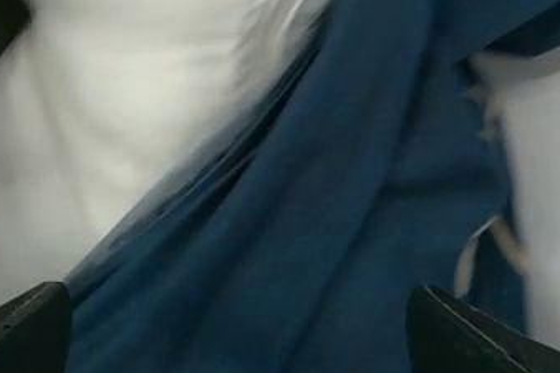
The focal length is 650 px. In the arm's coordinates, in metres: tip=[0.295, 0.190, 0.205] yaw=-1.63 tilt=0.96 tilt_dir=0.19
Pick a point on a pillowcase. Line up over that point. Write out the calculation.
Pillowcase: at (358, 309)
Spot straight below the gripper: (301, 273)
Error right in the image ~ 0.017 m
Error up in the image ~ -0.013 m
Image right, in the arm's axes = (cos(yaw), sin(yaw)) = (cos(-1.63), sin(-1.63)) = (-0.059, -0.998)
Image up, in the arm's axes = (-sin(yaw), cos(yaw)) = (0.998, -0.059)
Move = error right * image right + error up * image up = 0.017 * (-0.059, -0.998) + (-0.013) * (0.998, -0.059) = (-0.014, -0.016) m
Target = tip + move = (0.295, 0.190) + (-0.014, -0.016) = (0.281, 0.174) m
Length of the move = sqrt((-0.014)**2 + (-0.016)**2) = 0.021 m
Lined up before the move (within 0.02 m)? 0.021 >= 0.02, so no
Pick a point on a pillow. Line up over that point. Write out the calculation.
Pillow: at (126, 12)
Spot straight below the gripper: (301, 273)
Error right in the image ~ -0.042 m
Error up in the image ~ 0.079 m
Image right, in the arm's axes = (cos(yaw), sin(yaw)) = (cos(-1.63), sin(-1.63)) = (-0.059, -0.998)
Image up, in the arm's axes = (-sin(yaw), cos(yaw)) = (0.998, -0.059)
Move = error right * image right + error up * image up = -0.042 * (-0.059, -0.998) + 0.079 * (0.998, -0.059) = (0.081, 0.037) m
Target = tip + move = (0.295, 0.190) + (0.081, 0.037) = (0.376, 0.227) m
Length of the move = sqrt(0.081**2 + 0.037**2) = 0.089 m
Lined up before the move (within 0.02 m)? 0.089 >= 0.02, so no
